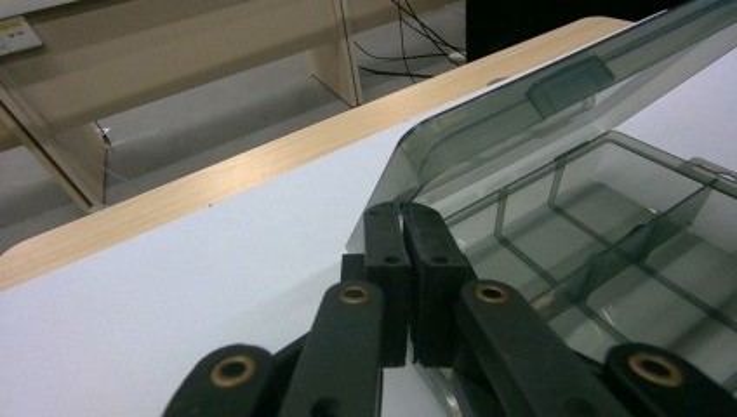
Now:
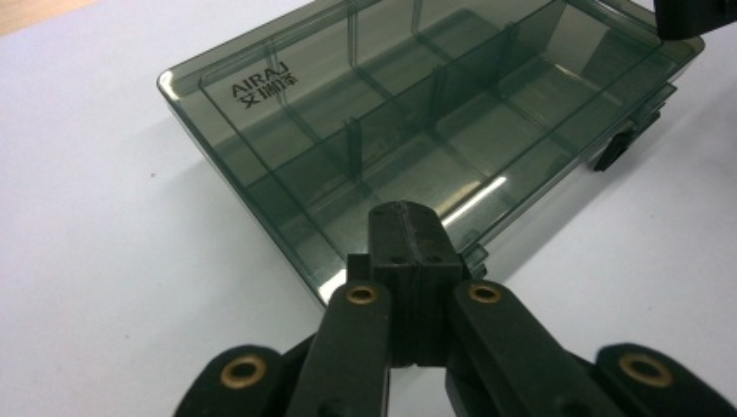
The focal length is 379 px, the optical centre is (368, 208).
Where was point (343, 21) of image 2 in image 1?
[494, 205]
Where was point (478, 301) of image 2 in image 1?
on the gripper
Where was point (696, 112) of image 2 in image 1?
out of view
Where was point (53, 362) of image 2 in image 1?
out of view
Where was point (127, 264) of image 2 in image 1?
hidden
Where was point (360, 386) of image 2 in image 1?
on the gripper
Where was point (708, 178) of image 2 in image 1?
out of view
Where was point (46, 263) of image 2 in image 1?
hidden
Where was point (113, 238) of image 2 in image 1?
hidden
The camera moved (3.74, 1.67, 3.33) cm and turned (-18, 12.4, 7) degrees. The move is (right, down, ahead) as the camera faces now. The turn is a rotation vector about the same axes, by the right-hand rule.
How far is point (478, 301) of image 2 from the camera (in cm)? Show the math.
Match in image 1: it moves with the camera, so can't triangulate
Estimated depth ≈ 6.8 cm
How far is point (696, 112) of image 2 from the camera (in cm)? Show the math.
Match in image 1: out of view, so can't triangulate
Estimated depth ≈ 19.7 cm
